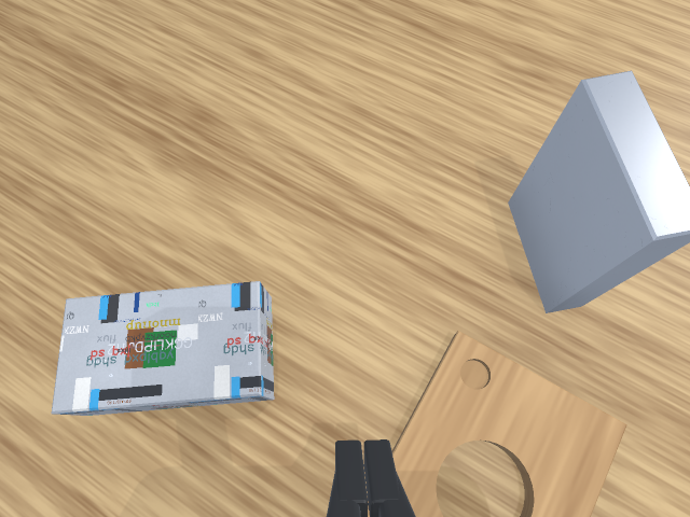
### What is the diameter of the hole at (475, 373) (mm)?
12 millimeters

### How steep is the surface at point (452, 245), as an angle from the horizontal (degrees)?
0°

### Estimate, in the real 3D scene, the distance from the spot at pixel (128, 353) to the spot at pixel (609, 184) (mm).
180 millimeters

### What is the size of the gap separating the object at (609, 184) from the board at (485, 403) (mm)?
29 millimeters

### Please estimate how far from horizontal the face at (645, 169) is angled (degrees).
0°

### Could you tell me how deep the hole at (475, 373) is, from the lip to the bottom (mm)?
4 millimeters

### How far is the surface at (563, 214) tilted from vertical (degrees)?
0°

